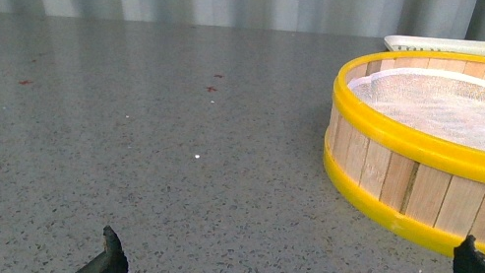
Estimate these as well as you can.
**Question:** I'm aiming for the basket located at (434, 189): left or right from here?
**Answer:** Right, that's it.

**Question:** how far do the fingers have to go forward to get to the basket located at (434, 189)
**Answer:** 10.9 cm more.

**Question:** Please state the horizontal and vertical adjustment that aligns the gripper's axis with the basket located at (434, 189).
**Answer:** It's 9.4 cm to the right and 4.7 cm down.

